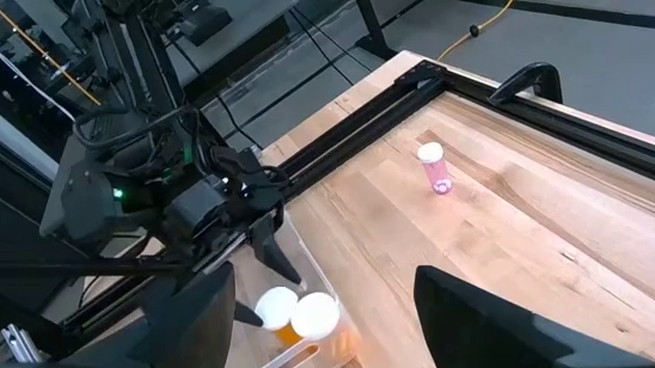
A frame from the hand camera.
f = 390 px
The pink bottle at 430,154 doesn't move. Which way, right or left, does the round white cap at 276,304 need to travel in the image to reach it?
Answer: right
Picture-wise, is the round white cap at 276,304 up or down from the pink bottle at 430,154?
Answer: down
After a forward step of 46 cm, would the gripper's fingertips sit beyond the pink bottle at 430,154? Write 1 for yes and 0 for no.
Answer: 1
